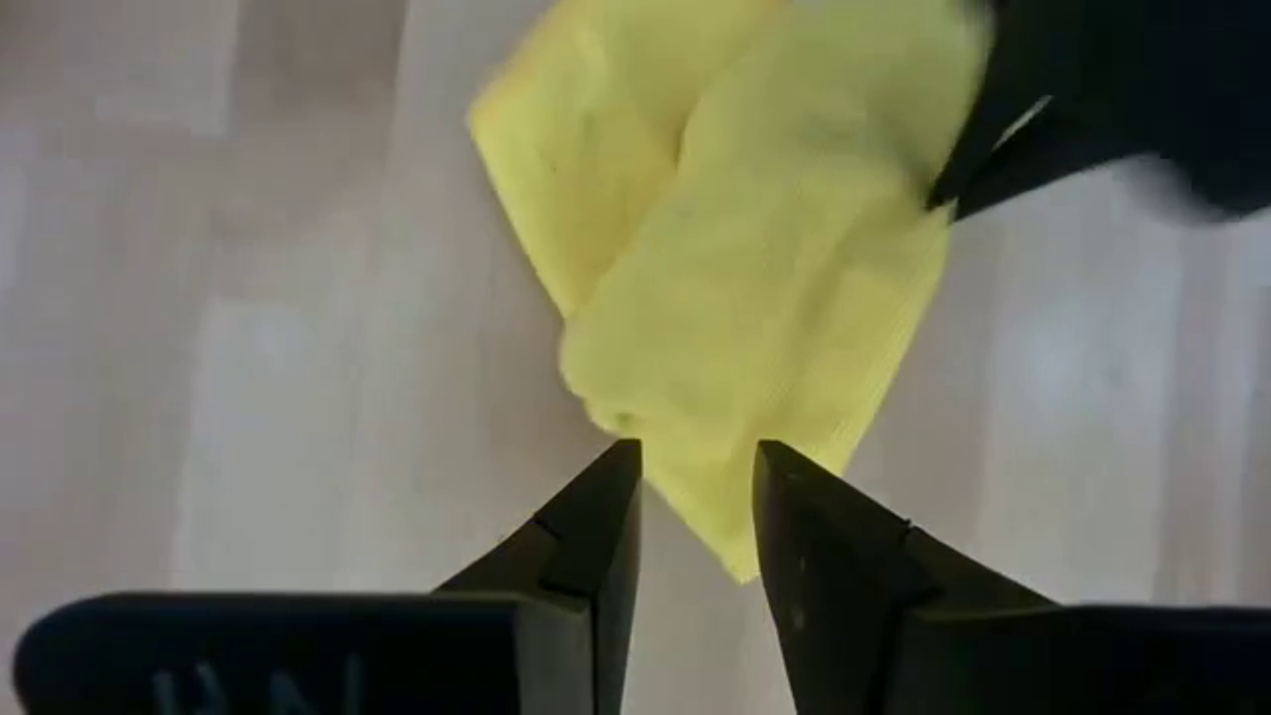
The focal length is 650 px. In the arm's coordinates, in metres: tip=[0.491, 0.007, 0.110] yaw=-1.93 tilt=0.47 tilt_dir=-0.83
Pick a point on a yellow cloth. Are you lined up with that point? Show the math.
Yellow cloth: at (735, 247)
Where the gripper would land: (598, 441)
Offset right in the image ≈ 0.035 m
Offset up in the image ≈ 0.059 m
Image right, in the arm's axes = (cos(yaw), sin(yaw)) = (cos(-1.93), sin(-1.93)) = (-0.352, -0.936)
Image up, in the arm's axes = (-sin(yaw), cos(yaw)) = (0.936, -0.352)
Move = offset right * image right + offset up * image up = 0.035 * (-0.352, -0.936) + 0.059 * (0.936, -0.352) = (0.043, -0.054) m
Goal = tip + move = (0.491, 0.007) + (0.043, -0.054) = (0.534, -0.047) m
Distance to move = sqrt(0.043^2 + (-0.054)^2) = 0.069 m
Lined up (within 0.02 m)? 0.069 >= 0.02, so no
